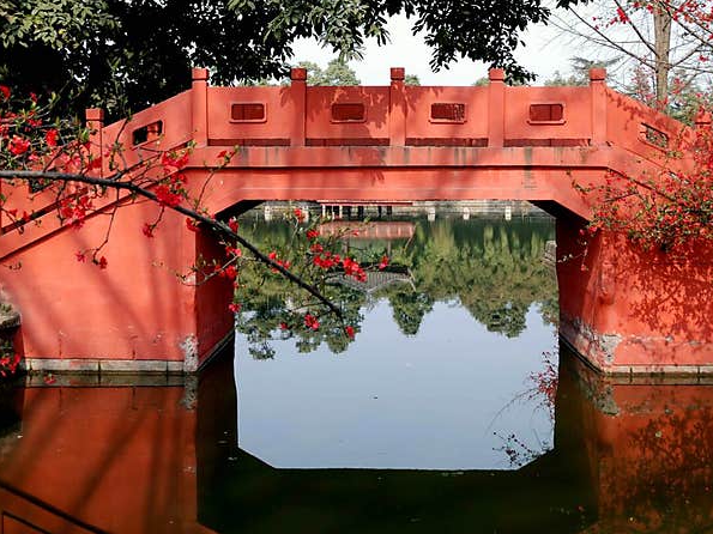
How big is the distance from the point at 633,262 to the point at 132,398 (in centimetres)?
572

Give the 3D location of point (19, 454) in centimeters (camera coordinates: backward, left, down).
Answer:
(-677, 284, 158)

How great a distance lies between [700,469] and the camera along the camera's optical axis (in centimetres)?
622

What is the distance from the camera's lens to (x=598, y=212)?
8.34 meters

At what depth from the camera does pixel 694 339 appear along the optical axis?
8.66 meters

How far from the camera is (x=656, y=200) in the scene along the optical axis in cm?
821

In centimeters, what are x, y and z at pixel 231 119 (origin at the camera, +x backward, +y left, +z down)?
(-869, 139, -167)

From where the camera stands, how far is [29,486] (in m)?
6.07

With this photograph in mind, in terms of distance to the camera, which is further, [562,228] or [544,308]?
[544,308]

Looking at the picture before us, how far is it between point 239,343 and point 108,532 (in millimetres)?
6494

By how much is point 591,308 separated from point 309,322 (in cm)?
611

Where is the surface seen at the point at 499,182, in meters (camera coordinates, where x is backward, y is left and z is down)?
(-8.51, -1.60, -0.95)

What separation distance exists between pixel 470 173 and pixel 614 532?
4390 mm

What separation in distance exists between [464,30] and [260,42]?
3.18m

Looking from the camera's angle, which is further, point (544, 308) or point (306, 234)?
point (544, 308)

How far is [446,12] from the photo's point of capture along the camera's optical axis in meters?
11.2

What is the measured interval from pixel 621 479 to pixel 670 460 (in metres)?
0.63

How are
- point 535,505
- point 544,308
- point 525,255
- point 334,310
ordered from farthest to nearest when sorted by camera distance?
point 525,255 > point 544,308 > point 535,505 > point 334,310

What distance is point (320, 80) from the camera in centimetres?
4405

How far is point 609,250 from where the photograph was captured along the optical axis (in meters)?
8.64

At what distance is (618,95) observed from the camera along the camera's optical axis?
828 cm

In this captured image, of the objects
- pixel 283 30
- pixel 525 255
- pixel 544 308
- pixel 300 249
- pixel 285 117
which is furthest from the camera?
pixel 525 255
